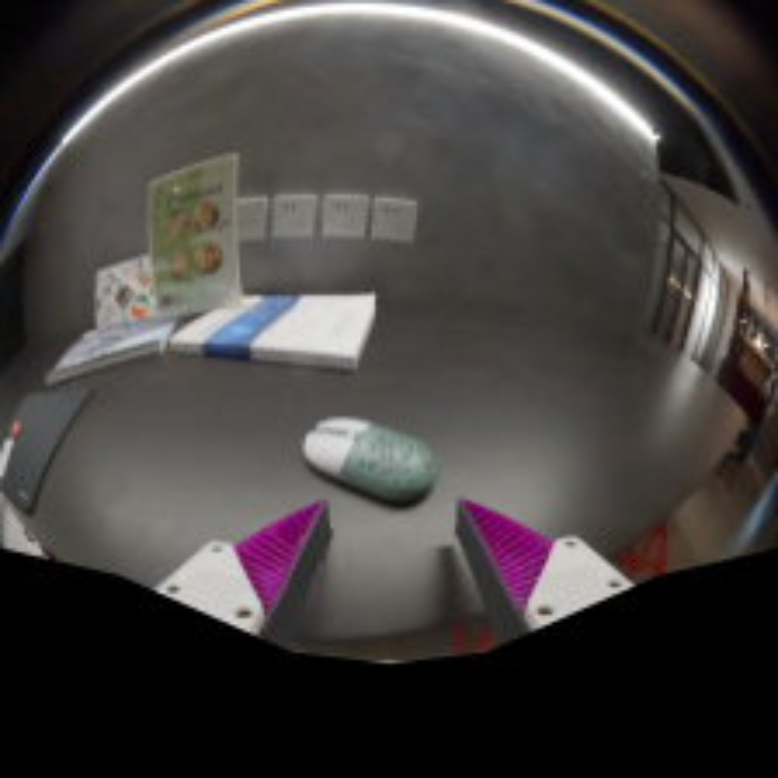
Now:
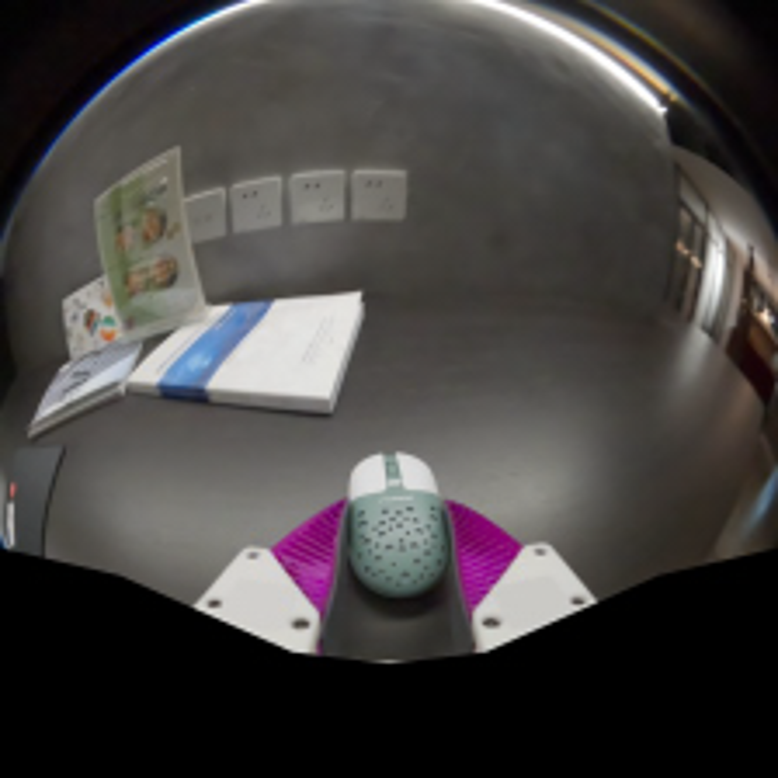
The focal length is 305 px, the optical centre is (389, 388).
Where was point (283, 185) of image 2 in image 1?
[317, 203]
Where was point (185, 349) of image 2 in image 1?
[227, 321]
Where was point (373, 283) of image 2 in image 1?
[384, 292]
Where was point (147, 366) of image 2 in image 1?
[189, 331]
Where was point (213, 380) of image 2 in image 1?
[257, 341]
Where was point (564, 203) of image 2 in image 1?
[548, 233]
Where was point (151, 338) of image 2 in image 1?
[185, 316]
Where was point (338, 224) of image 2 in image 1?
[359, 240]
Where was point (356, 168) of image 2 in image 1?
[377, 195]
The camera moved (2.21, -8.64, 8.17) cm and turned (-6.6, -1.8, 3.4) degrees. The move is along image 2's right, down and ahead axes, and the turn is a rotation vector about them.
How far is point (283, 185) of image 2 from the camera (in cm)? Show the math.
Same point in image 1: (317, 203)
Lens distortion: too large to triangulate
Depth by eye ≈ 38.6 cm
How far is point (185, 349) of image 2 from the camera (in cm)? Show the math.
Same point in image 1: (227, 321)
Lens distortion: too large to triangulate
Depth by eye ≈ 34.3 cm
